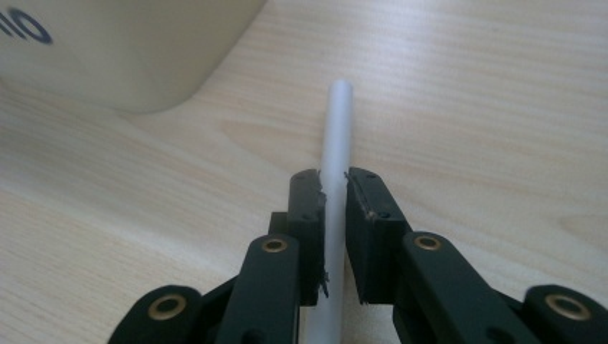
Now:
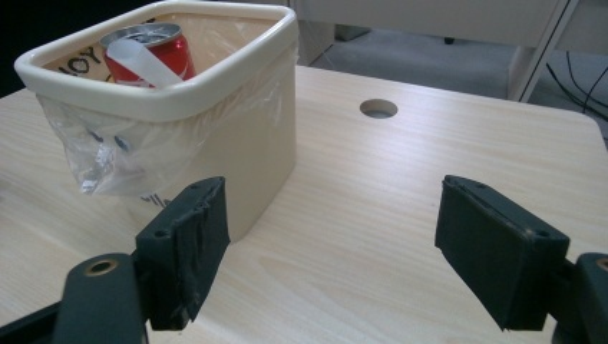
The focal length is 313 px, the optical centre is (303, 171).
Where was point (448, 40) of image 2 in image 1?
out of view
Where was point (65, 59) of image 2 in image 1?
out of view
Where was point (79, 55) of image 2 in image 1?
out of view
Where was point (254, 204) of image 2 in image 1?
[201, 34]
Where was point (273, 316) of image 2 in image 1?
[248, 209]
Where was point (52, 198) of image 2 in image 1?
out of view
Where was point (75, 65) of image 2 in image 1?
out of view
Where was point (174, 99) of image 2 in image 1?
out of view
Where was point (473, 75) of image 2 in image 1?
out of view
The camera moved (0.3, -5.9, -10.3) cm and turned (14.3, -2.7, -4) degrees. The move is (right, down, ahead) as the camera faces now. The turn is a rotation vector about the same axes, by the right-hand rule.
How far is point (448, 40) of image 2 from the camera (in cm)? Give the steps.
Match in image 1: out of view, so can't triangulate
Depth ≈ 211.7 cm
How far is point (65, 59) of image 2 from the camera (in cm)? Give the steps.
Match in image 1: out of view, so can't triangulate
Depth ≈ 23.4 cm
